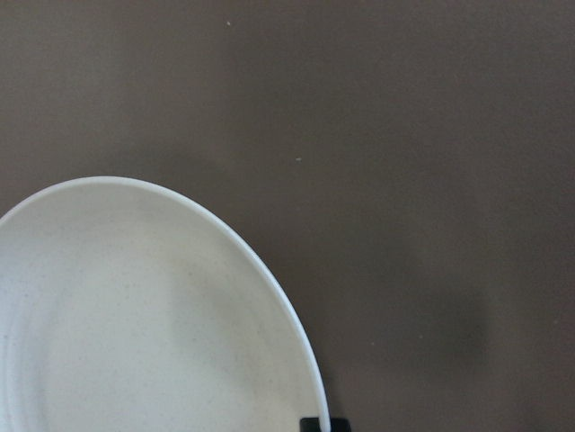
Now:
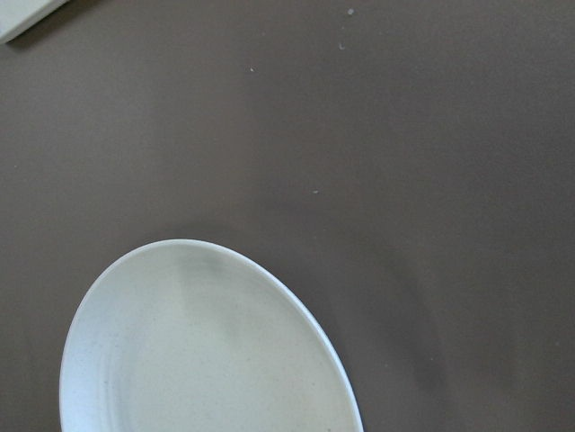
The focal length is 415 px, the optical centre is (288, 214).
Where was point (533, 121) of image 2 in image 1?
[537, 81]
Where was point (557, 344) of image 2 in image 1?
[553, 321]
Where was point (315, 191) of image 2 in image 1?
[298, 158]
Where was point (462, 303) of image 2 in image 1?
[453, 278]
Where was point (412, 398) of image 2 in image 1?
[399, 377]
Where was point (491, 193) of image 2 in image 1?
[489, 160]
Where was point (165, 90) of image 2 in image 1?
[135, 47]
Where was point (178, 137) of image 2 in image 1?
[149, 99]
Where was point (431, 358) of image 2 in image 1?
[419, 336]
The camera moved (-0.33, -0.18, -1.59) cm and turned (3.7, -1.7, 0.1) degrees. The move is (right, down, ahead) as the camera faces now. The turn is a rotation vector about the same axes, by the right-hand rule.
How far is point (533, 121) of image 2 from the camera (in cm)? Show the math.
In image 1: (537, 81)
Lens distortion: small
Corrected for the turn = (537, 81) rotated by (-3.7, 1.7, -0.1) degrees = (549, 107)
Disparity in x = 549 - 533 = 16 px
Pixels from centre = 549 - 288 = 261 px
Depth = (focal length · move right - pixels from centre · move ahead) / disparity = (415 · (-0.33) - 261 · (-1.59)) / 16 = (-136.95 - (-414.99)) / 16 = 278.04 / 16 = 17.4 cm
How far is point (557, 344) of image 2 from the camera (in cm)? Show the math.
In image 1: (553, 321)
Lens distortion: small
Corrected for the turn = (553, 321) rotated by (-3.7, 1.7, -0.1) degrees = (576, 352)
Disparity in x = 576 - 557 = 19 px
Pixels from centre = 576 - 288 = 288 px
Depth = (focal length · move right - pixels from centre · move ahead) / disparity = (415 · (-0.33) - 288 · (-1.59)) / 19 = (-136.95 - (-457.92)) / 19 = 320.97 / 19 = 16.9 cm
